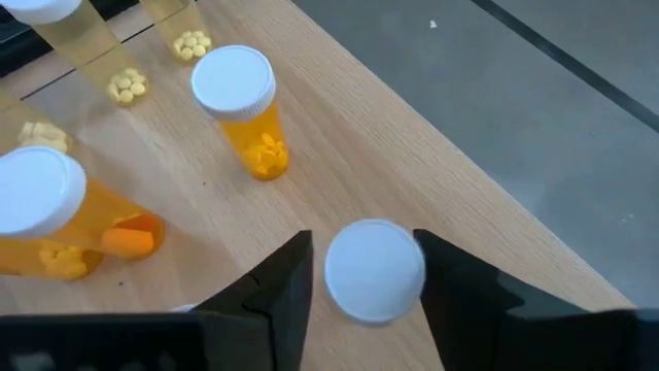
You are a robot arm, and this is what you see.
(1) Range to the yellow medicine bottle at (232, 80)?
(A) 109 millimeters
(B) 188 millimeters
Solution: (A)
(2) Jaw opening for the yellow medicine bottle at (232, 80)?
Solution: 23 millimeters
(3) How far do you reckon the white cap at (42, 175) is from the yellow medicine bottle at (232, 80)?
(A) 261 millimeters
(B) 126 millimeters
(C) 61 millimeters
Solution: (C)
